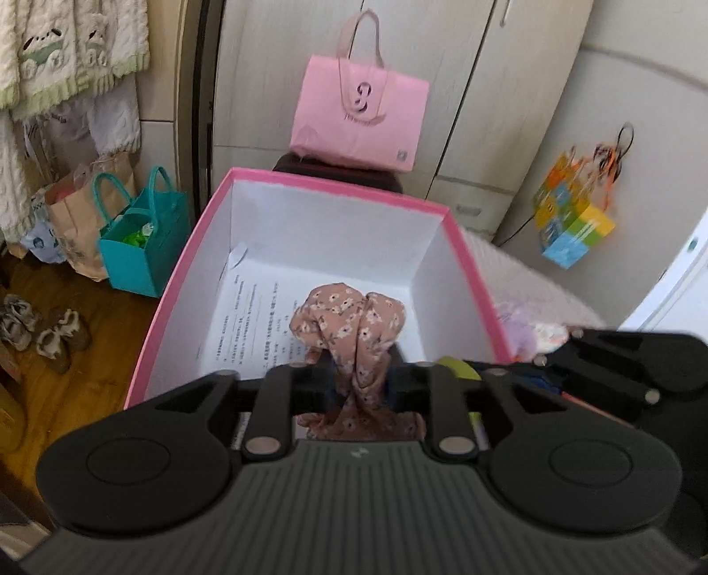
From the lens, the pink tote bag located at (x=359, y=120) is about 29.6 in away.
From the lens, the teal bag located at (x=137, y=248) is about 27.4 in away.
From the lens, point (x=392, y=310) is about 5.7 in away.
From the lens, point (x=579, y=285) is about 30.1 in away.
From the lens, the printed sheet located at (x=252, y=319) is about 11.3 in away.
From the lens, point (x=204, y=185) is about 36.4 in away.
